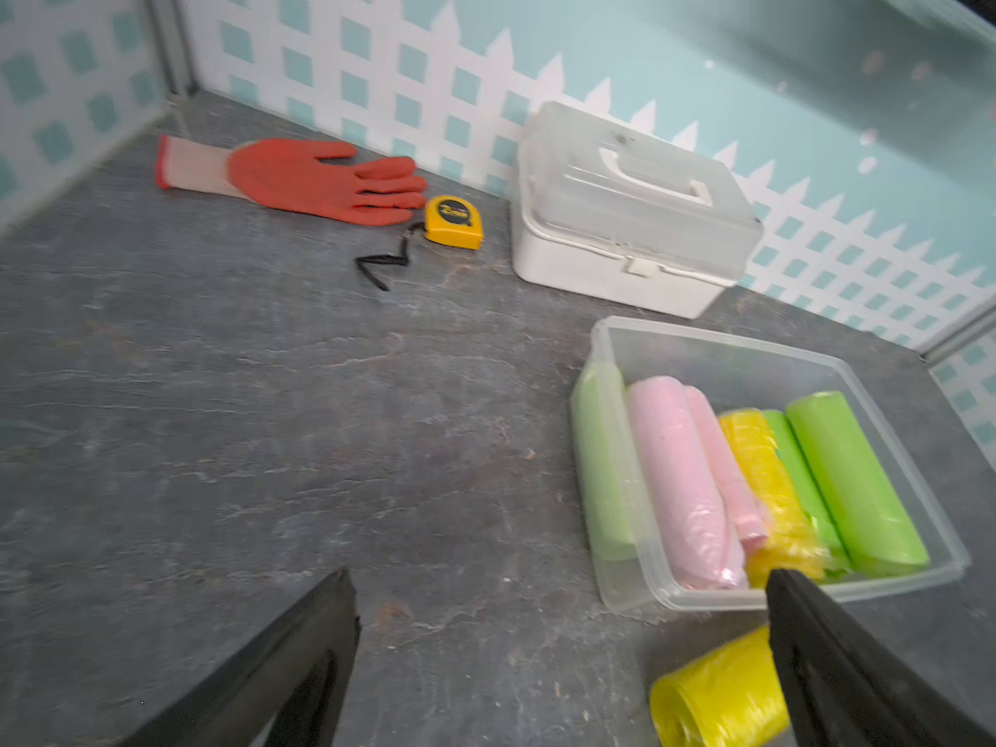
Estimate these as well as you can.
Down or up in the picture: which way must the yellow roll located at (719, 704) go to end up at the pink roll located at (706, 556)? up
To reach the pink roll located at (706, 556), which way would the green roll located at (881, 538) need to slide across the image, right or left? left
Which way, right or left, must a person slide the yellow roll located at (719, 704) in this image to put it in line with the gripper? left
To get to the pink roll located at (706, 556), which way along the depth axis does the storage box located at (744, 371) move, closer to the camera or farther from it? closer
the move from the storage box located at (744, 371) to the green roll located at (881, 538) in camera left/right, up/down, forward/back? (in cm) 6.6 right, 11.9 down, 9.1 back
Does sliding the storage box located at (744, 371) across to the yellow roll located at (719, 704) bring it closer to the camera or take it farther from the camera? closer
